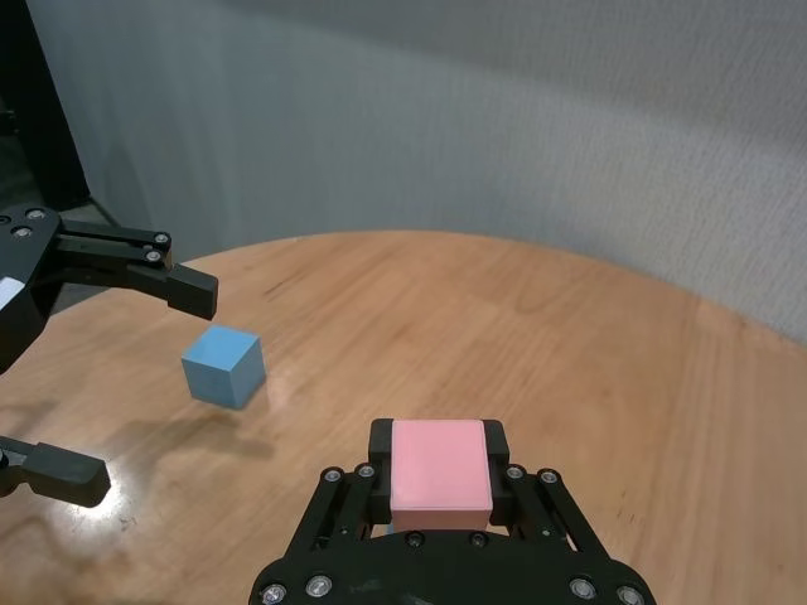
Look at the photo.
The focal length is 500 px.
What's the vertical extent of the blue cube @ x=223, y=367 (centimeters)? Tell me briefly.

The blue cube @ x=223, y=367 rises 3.2 centimetres from the table.

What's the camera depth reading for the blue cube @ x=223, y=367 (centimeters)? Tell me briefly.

The estimated depth of the blue cube @ x=223, y=367 from the camera is 25.4 centimetres.

